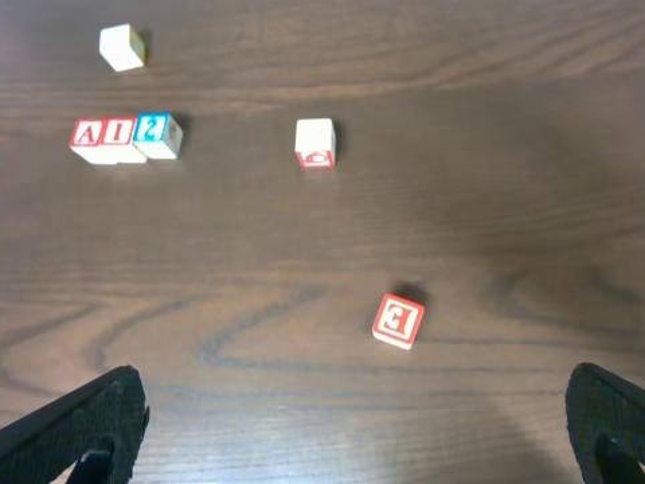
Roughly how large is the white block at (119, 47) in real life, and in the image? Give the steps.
True size ≈ 4.2 cm
Edge pixels: (100, 52), (143, 43)
Size in the image = √((143 − 100)² + (52 − 43)²) = 44 px
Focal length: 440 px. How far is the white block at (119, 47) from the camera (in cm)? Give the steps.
Depth = focal length × true size / size in the image = 440 × 4.2 / 44 = 42.0 cm
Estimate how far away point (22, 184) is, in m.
0.42
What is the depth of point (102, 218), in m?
0.40
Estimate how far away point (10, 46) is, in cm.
47.8
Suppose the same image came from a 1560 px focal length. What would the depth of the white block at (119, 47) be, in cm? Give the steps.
Depth = focal length × true size / size in the image = 1560 × 4.2 / 44 = 148.9 cm
